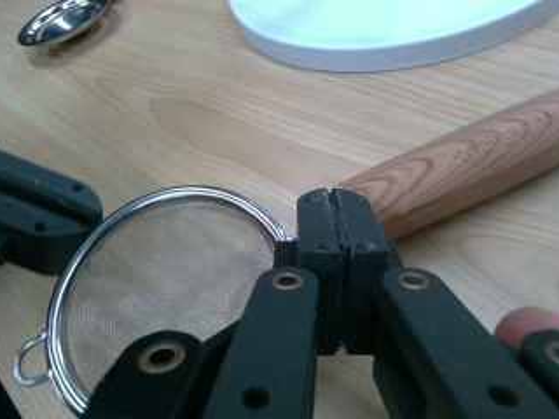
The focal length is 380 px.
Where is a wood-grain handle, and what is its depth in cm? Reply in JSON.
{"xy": [460, 170], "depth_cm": 11.0}
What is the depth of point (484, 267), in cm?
11.4
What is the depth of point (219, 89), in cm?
19.8
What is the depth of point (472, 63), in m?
0.164
